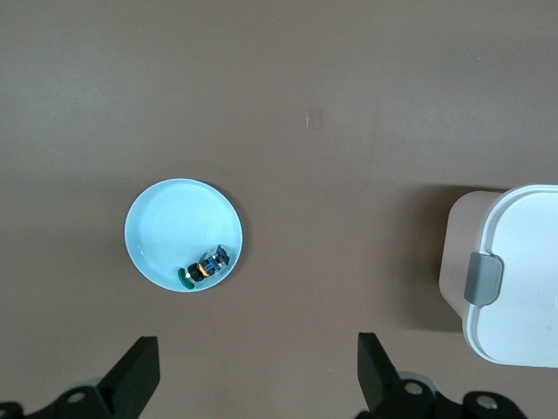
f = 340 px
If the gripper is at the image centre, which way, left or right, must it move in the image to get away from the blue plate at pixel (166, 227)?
right

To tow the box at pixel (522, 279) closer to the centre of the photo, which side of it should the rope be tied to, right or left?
left

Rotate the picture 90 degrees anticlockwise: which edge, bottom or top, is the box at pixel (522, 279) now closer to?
top

